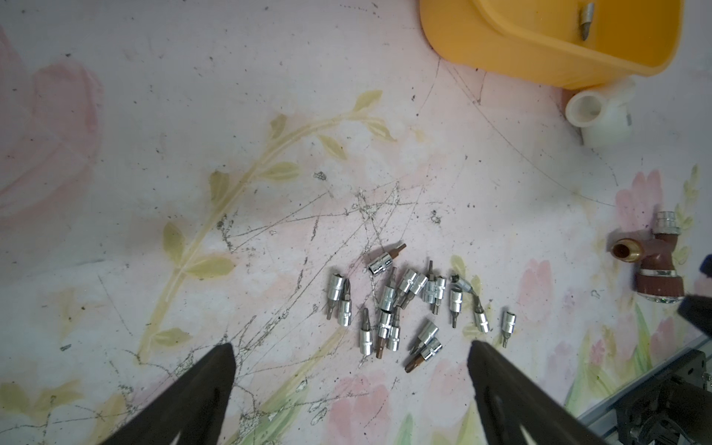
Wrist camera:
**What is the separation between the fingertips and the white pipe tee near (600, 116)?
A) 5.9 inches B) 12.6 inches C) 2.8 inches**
B

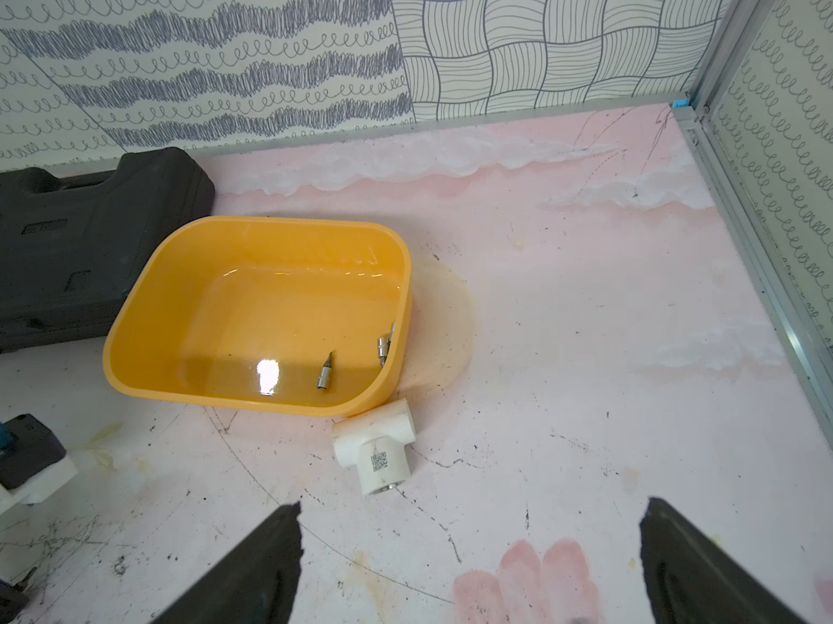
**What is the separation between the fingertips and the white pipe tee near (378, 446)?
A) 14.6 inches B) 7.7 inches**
B

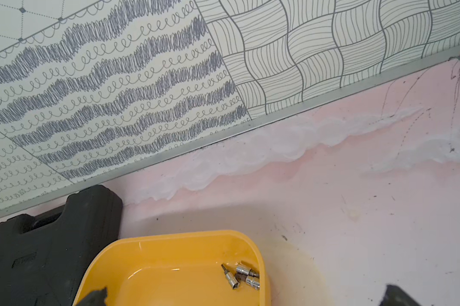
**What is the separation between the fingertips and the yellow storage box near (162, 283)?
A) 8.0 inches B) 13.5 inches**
B

